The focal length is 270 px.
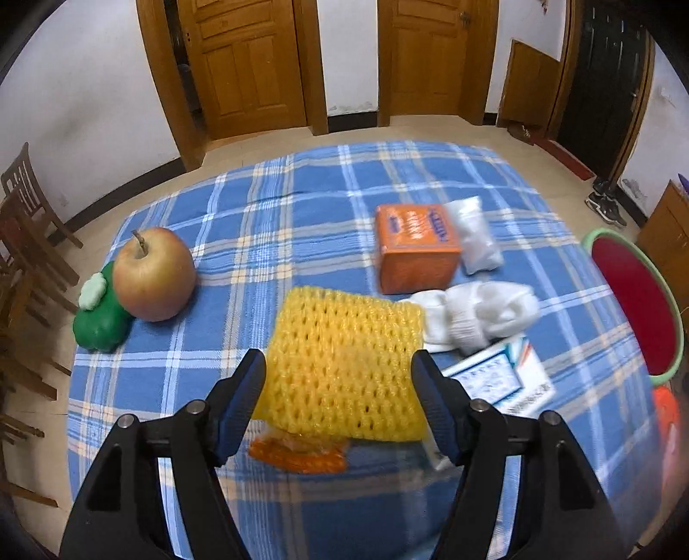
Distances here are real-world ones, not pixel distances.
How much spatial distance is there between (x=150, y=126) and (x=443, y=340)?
183.6cm

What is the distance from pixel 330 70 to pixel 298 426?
5.689ft

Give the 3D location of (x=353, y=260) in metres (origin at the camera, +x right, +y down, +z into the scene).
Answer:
(0.009, -0.019, 0.199)

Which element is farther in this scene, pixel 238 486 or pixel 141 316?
pixel 141 316

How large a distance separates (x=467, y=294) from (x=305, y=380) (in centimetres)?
9.6

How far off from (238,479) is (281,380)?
73mm

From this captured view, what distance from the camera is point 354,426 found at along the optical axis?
109 millimetres

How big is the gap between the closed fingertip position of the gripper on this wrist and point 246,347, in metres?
0.070

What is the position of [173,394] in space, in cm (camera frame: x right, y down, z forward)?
(-11.4, 7.5, 14.3)

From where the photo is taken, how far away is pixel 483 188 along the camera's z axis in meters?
0.249

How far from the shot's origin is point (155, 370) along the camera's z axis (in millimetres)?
152

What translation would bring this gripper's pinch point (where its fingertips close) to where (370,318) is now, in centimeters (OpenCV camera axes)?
(1.5, -1.8, 0.6)

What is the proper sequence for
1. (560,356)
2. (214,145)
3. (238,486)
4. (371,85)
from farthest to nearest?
(214,145)
(371,85)
(560,356)
(238,486)

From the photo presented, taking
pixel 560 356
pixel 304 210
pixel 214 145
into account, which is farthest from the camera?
pixel 214 145

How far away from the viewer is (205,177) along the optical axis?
137.2cm

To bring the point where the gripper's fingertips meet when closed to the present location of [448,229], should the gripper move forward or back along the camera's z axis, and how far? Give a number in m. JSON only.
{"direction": "forward", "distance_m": 0.025}

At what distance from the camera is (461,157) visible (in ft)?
0.932

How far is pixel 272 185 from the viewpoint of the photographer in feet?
0.865

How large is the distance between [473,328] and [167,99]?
1784 millimetres

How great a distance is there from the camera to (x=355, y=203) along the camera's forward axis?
238 millimetres

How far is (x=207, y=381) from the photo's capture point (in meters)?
0.149

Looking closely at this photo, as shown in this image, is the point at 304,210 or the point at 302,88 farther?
the point at 302,88

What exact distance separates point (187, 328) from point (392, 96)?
6.873 ft

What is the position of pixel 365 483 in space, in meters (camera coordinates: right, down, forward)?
(0.013, 0.106, 0.113)

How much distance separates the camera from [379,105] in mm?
1482

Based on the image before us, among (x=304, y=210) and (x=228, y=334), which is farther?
(x=304, y=210)

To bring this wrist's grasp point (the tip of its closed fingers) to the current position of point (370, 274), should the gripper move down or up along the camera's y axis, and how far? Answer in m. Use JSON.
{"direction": "up", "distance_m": 0.042}
